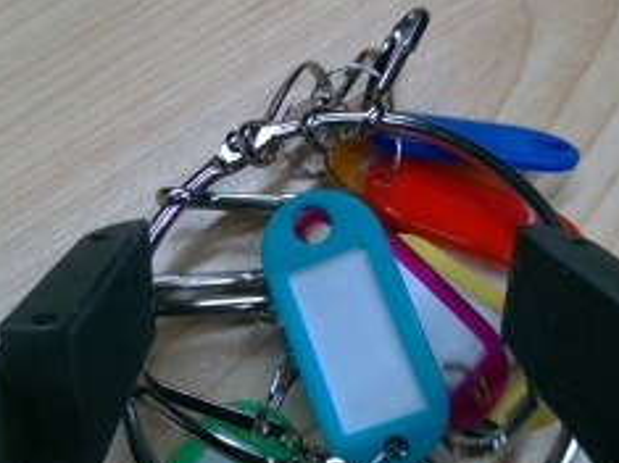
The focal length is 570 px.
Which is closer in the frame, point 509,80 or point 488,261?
point 488,261

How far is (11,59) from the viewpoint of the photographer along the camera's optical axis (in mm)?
133

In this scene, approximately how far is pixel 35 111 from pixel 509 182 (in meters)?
0.104

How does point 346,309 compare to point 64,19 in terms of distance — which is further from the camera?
point 64,19

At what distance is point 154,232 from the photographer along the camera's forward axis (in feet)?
0.378

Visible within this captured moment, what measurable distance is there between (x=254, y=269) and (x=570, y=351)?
0.062 m

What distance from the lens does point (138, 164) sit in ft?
0.411

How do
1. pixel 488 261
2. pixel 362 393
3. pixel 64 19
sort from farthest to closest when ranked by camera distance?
pixel 64 19, pixel 488 261, pixel 362 393

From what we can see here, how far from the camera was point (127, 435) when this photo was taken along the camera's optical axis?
0.098 meters

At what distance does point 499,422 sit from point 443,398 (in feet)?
0.065

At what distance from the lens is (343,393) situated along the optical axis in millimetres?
93

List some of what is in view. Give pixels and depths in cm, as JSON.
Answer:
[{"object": "teal tag", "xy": [354, 338], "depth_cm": 9.5}]

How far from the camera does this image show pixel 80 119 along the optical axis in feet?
0.421

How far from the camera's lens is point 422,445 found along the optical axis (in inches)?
3.57

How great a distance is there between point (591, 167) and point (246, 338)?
0.293 ft

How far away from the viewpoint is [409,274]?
102 mm

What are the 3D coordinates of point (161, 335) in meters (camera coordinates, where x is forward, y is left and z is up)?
(0.111, 0.029, -0.021)

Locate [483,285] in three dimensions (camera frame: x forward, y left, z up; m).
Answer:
(0.103, -0.030, -0.010)
